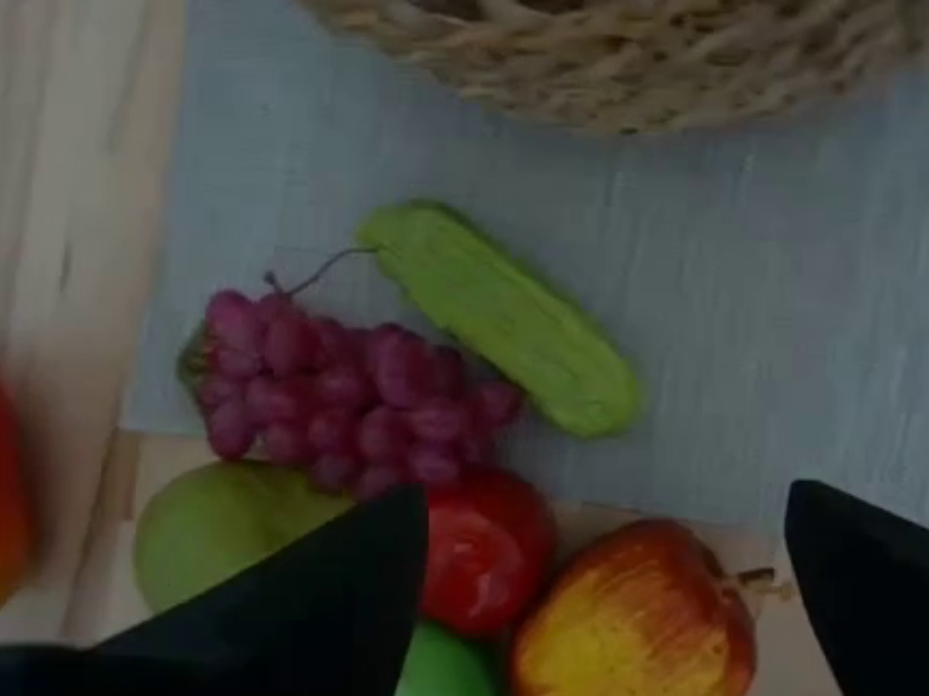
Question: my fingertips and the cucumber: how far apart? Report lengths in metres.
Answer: 0.15 m.

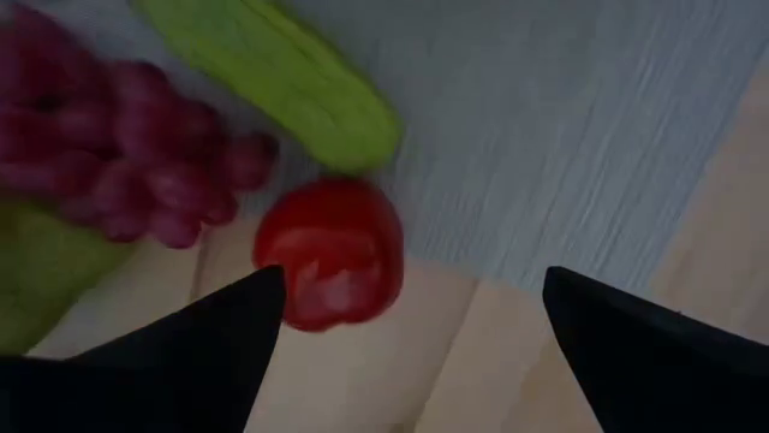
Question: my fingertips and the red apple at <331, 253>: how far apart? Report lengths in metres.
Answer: 0.05 m.

